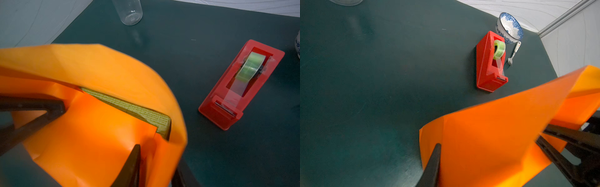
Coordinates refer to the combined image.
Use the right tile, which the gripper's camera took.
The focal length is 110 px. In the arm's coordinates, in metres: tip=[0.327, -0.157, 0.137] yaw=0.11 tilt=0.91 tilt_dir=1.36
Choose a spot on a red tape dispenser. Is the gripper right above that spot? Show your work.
Red tape dispenser: at (485, 64)
Spot straight below the gripper: (424, 142)
Error right in the image ≈ 0.150 m
Error up in the image ≈ 0.181 m
Image right, in the arm's axes = (cos(yaw), sin(yaw)) = (cos(0.11), sin(0.11)) = (0.994, 0.110)
Image up, in the arm's axes = (-sin(yaw), cos(yaw)) = (-0.110, 0.994)
Move = error right × image right + error up × image up = 0.150 × (0.994, 0.110) + 0.181 × (-0.110, 0.994) = (0.129, 0.196) m
New position = tip + move = (0.327, -0.157) + (0.129, 0.196) = (0.456, 0.039) m
Length of the move = √(0.129² + 0.196²) = 0.235 m
Lined up (within 0.02 m)? 0.235 ≥ 0.02, so no
